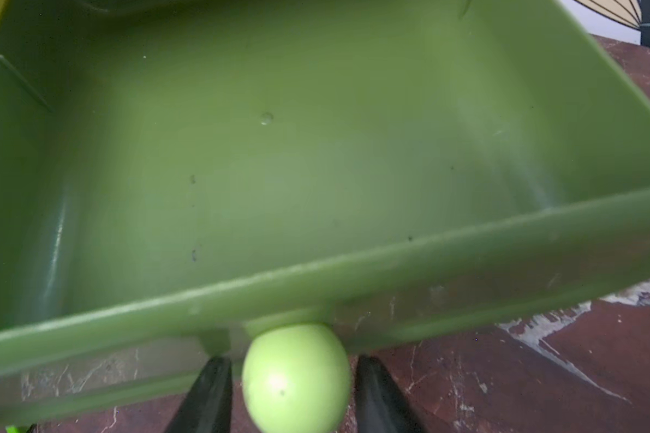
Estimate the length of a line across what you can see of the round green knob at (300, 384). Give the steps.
Real size ≈ 2.4 cm
Opposite edges: (242, 394), (352, 377)
Size in pixels = √((352 − 242)² + (394 − 377)²) = 111 px
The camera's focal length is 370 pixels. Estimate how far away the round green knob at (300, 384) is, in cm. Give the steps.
Depth = focal length × real size ÷ size in pixels = 370 × 2.4 ÷ 111 = 8.0 cm
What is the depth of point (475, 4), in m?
0.136
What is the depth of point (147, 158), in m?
0.144
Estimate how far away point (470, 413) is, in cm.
21.2
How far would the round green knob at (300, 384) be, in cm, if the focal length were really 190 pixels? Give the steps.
Depth = focal length × real size ÷ size in pixels = 190 × 2.4 ÷ 111 = 4.1 cm
